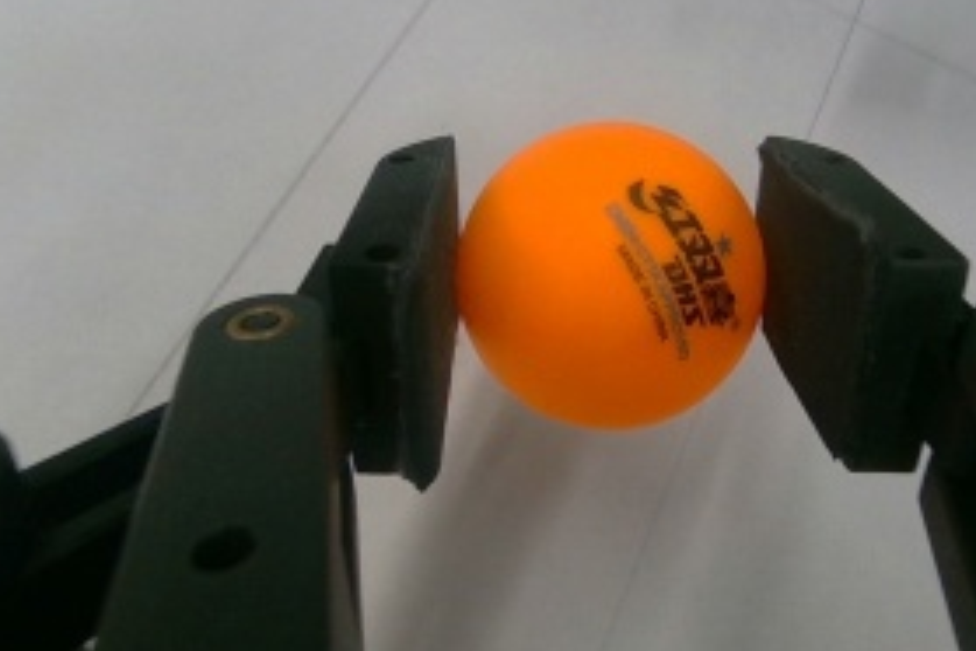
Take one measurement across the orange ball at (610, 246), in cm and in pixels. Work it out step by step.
True size ≈ 4.2 cm
Edges: (610, 124), (610, 425)
Apparent size = 425 - 124 = 301 px
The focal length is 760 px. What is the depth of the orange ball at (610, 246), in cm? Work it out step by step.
Depth = focal length * true size / apparent size = 760 * 4.2 / 301 = 10.6 cm
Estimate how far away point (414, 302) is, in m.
0.082
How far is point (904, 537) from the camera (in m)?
0.142
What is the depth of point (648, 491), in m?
0.139
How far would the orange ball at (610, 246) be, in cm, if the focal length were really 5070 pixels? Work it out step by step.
Depth = focal length * true size / apparent size = 5070 * 4.2 / 301 = 70.7 cm
